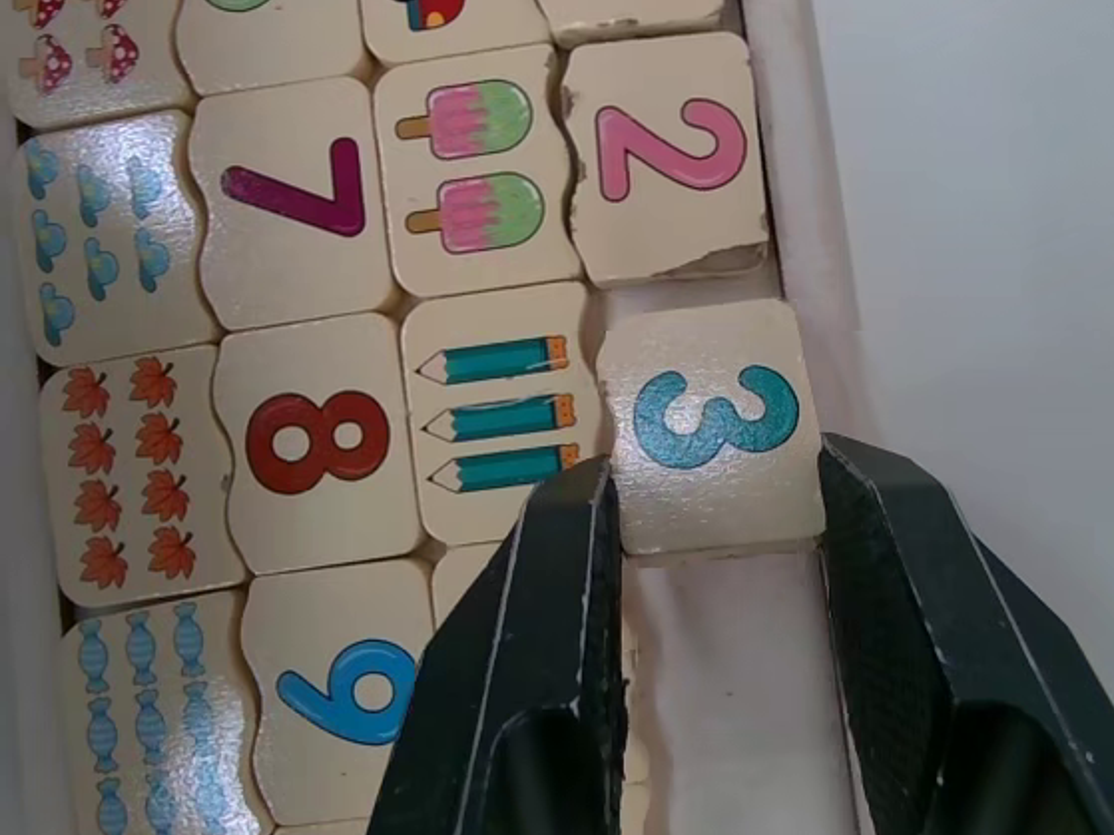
- the tile at pixel (662, 112) - width: 26 mm
